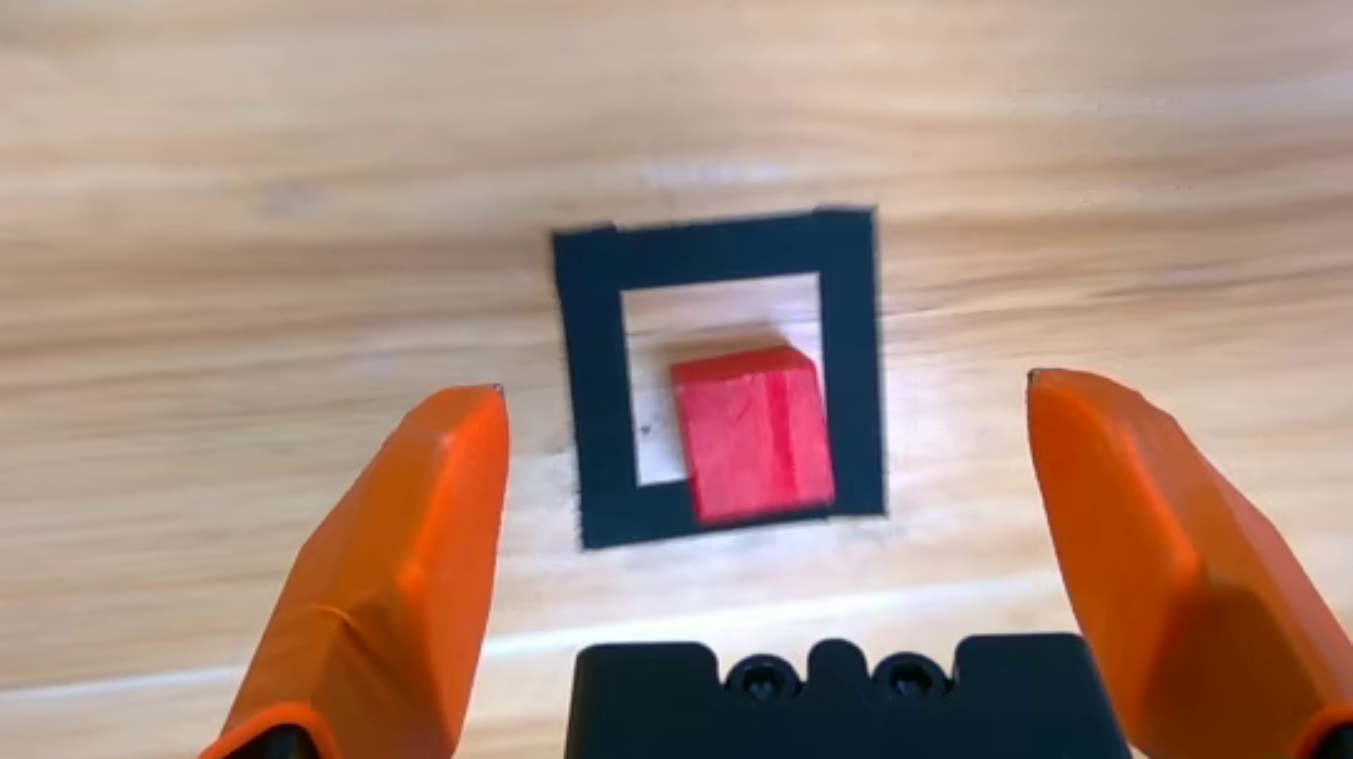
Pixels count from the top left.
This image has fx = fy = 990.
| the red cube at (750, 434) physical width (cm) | 4.2 |
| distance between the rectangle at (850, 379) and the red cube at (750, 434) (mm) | 53 |
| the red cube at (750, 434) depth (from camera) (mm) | 283 |
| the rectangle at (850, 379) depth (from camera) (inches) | 12.6 |
